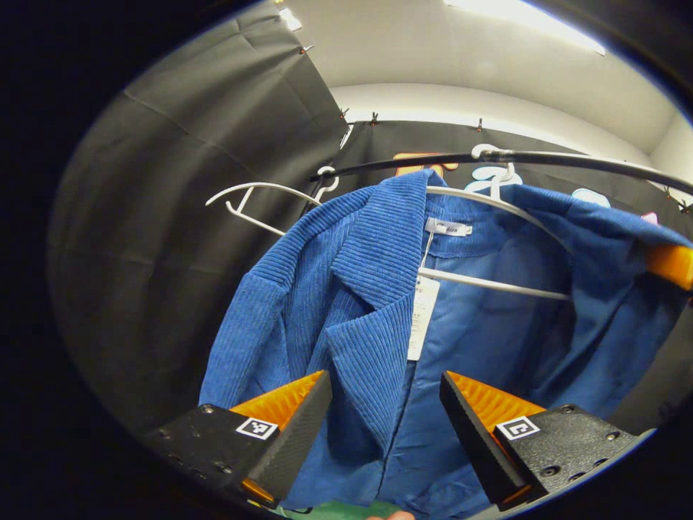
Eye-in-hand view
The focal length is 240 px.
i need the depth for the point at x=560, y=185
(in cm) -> I'd estimate 51.6 centimeters.
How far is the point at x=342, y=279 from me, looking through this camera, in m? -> 0.185 meters.
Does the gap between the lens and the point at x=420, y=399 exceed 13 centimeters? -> Yes
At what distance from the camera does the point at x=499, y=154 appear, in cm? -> It's about 19.7 centimeters away.
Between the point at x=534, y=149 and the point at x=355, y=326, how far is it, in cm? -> They're about 104.3 centimeters apart.
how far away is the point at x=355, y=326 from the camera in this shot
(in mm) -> I'd estimate 164 millimeters.
